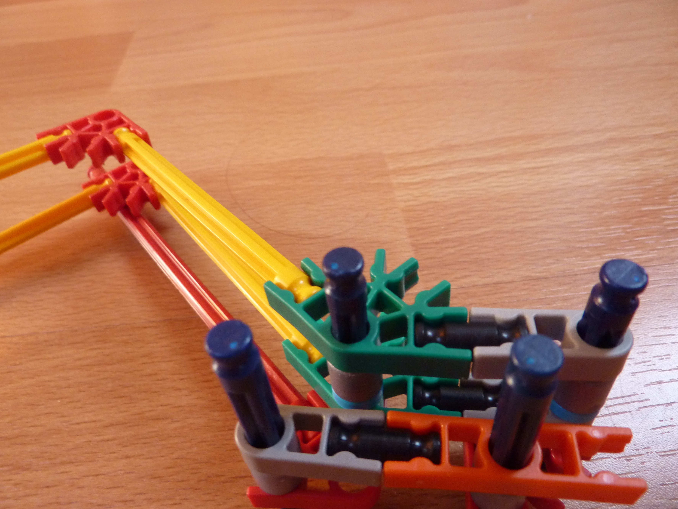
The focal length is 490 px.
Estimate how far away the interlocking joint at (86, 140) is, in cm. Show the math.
Opposite edges: (50, 159), (141, 127)
Actual size ≈ 2.7 cm
Size in pixels = √((141 − 50)² + (159 − 127)²) = 96 px
Depth = focal length × actual size ÷ size in pixels = 490 × 2.7 ÷ 96 = 13.8 cm
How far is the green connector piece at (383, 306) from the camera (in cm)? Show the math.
Opposite edges: (268, 300), (467, 312)
Actual size ≈ 3.5 cm
Size in pixels = √((467 − 268)² + (312 − 300)²) = 199 px
Depth = focal length × actual size ÷ size in pixels = 490 × 3.5 ÷ 199 = 8.6 cm
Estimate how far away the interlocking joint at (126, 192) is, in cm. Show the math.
Opposite edges: (93, 204), (148, 178)
Actual size ≈ 1.9 cm
Size in pixels = √((148 − 93)² + (204 − 178)²) = 61 px
Depth = focal length × actual size ÷ size in pixels = 490 × 1.9 ÷ 61 = 15.3 cm
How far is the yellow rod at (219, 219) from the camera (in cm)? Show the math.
Opposite edges: (115, 135), (310, 296)
Actual size ≈ 5.9 cm
Size in pixels = √((310 − 115)² + (296 − 135)²) = 253 px
Depth = focal length × actual size ÷ size in pixels = 490 × 5.9 ÷ 253 = 11.4 cm
